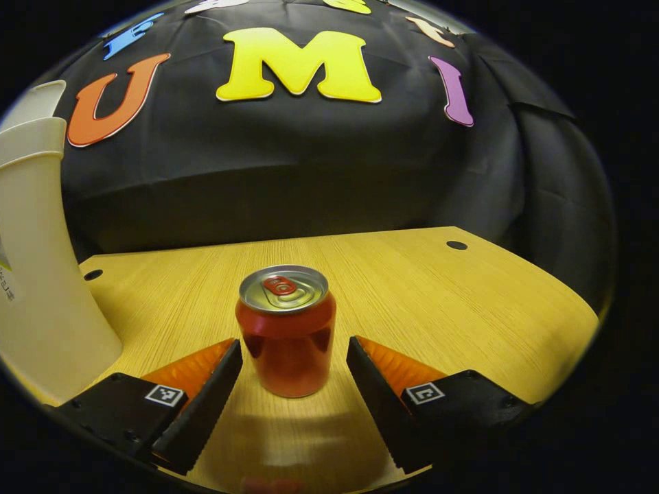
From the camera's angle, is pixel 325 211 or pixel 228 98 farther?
pixel 325 211

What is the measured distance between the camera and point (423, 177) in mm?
512

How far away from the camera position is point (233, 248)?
0.457 m

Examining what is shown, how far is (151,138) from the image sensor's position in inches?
11.37

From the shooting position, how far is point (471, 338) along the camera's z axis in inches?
7.82

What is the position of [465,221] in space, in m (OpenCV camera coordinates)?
(0.460, -0.099, 0.631)

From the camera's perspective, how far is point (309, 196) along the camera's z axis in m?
0.456

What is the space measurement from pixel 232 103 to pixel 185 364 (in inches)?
18.60

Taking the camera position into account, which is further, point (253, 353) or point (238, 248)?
point (238, 248)

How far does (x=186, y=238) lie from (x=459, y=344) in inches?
21.71

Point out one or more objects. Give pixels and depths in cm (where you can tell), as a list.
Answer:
- white garbage bin (26, 274)
- wooden desktop (410, 288): 30.8 cm
- red pop can (287, 329): 11.0 cm

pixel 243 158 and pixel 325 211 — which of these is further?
pixel 325 211

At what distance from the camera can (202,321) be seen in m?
0.224

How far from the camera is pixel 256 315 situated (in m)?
0.111

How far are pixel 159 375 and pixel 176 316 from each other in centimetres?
19.6

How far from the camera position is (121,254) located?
37.8 centimetres

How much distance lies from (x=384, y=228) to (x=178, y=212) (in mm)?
498

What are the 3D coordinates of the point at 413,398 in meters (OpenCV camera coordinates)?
(0.037, 0.068, 0.064)
